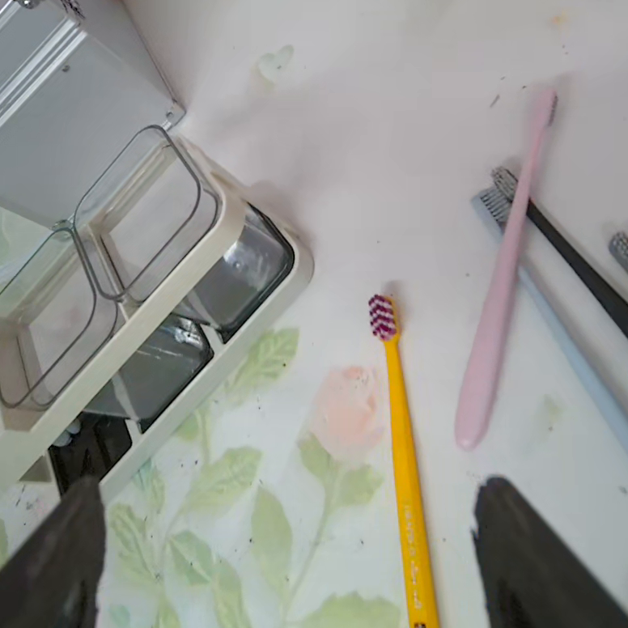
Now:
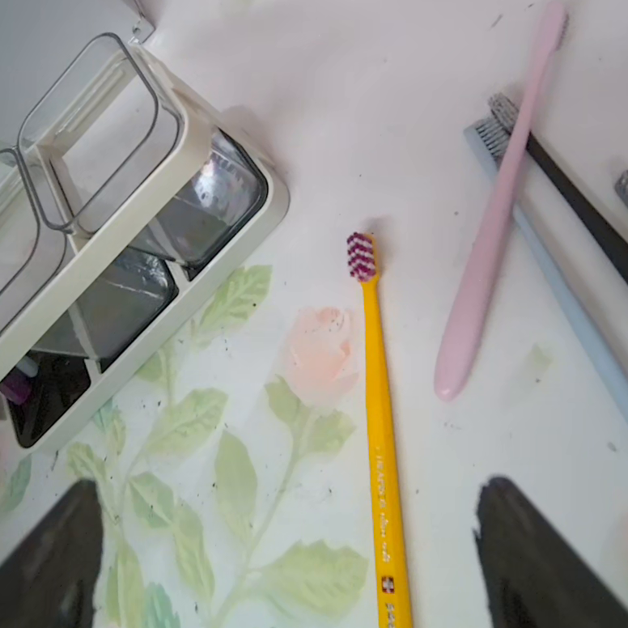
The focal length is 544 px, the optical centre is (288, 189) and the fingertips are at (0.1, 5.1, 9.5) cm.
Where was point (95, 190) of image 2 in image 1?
[145, 263]
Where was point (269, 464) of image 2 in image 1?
[303, 518]
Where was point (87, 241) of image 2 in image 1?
[137, 309]
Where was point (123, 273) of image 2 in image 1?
[162, 337]
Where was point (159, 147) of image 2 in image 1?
[201, 225]
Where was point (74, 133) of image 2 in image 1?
[120, 211]
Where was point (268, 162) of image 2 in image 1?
[292, 231]
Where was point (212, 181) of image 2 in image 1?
[242, 250]
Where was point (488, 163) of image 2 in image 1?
[493, 229]
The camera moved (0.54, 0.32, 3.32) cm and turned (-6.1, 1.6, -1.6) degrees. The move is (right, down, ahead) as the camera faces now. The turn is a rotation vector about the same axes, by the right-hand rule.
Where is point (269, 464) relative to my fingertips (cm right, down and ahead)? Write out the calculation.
Same point in image 1: (303, 518)
Lens distortion: small, but non-square pixels can throw off triangulation
Depth ~ 28.1 cm
Right of the camera ~ -1.0 cm
Down from the camera ~ 13.2 cm
From the fingertips = (right, down, depth) - fingertips = (-1.0, 13.2, 28.1) - (0.1, 5.1, 9.5) = (-1.1, 8.1, 18.6) cm
Between the fingers? no
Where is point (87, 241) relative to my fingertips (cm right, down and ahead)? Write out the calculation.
Same point in image 1: (137, 309)
Lens distortion: small
Corrected for the turn = (137, 309) rotated by (6.1, -1.6, 1.6) degrees = (121, 246)
Disparity in x = 121 - 87 = 34 px
Pixels from centre = 121 - 288 = -167 px
Depth = (focal length * move right - pixels from centre * move ahead) / disparity = (544 * 0.54 - (-167) * 3.32) / 34 = (293.76 - (-554.44)) / 34 = 848.2 / 34 = 24.9 cm
Right of the camera ~ -9.2 cm
Down from the camera ~ 2.2 cm
From the fingertips = (right, down, depth) - fingertips = (-9.2, 2.2, 24.9) - (0.1, 5.1, 9.5) = (-9.3, -2.9, 15.4) cm
Between the fingers? no
